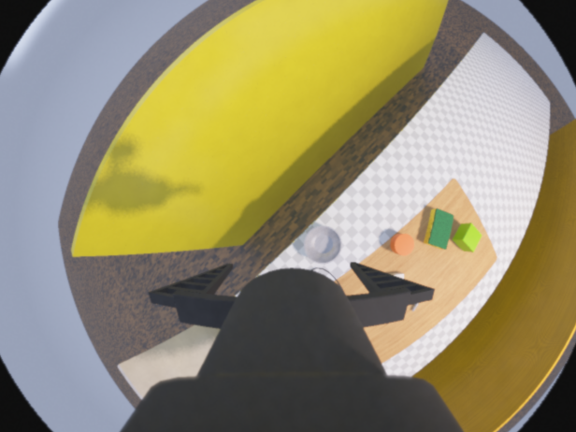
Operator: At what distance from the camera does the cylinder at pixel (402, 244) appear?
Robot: about 39.7 cm
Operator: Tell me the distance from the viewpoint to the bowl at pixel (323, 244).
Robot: about 47.3 cm
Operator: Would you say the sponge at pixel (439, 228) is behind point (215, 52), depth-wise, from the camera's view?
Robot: yes
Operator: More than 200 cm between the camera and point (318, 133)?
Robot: no
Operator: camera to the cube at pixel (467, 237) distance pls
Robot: about 34.1 cm
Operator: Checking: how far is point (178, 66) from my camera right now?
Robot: about 21.2 cm
